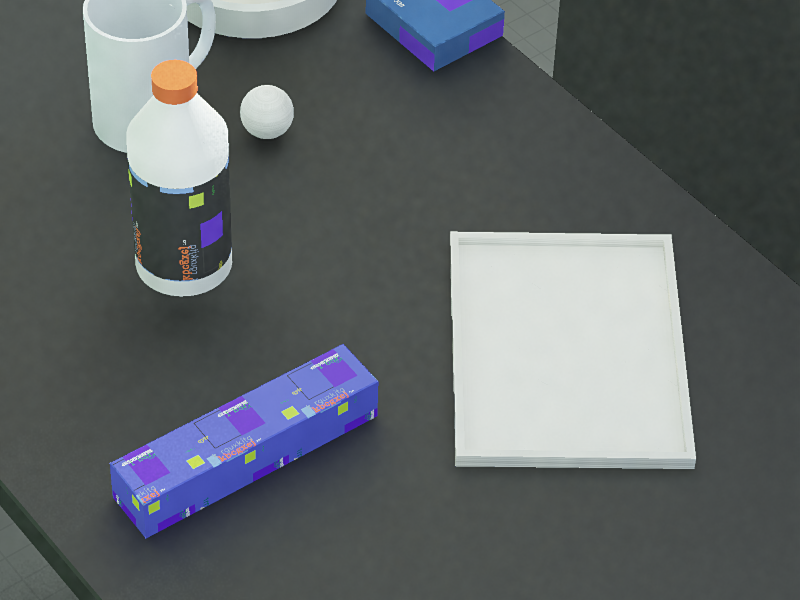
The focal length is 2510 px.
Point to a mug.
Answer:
(135, 58)

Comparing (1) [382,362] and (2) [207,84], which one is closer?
(1) [382,362]

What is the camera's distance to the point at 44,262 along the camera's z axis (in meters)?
1.780

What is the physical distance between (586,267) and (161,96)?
33.8 centimetres

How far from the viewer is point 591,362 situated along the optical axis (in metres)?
1.724

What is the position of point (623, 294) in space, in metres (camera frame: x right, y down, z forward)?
(0.157, -0.004, 1.769)

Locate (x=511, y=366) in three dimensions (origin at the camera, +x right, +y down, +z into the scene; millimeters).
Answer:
(76, 46, 1720)

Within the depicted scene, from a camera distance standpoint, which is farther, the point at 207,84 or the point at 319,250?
the point at 207,84

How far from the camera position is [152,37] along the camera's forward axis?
5.842 feet

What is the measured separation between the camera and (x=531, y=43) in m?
3.349

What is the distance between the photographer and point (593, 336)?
1741mm

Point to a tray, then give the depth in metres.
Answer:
(568, 352), 1.730 metres

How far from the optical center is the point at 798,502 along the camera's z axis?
164.9cm

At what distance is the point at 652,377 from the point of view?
1716 mm

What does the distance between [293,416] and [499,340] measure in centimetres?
17.5

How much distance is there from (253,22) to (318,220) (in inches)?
7.94

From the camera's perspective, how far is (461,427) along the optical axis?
1672mm

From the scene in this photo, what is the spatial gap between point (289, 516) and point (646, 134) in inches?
37.88

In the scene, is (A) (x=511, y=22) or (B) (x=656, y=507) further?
(A) (x=511, y=22)
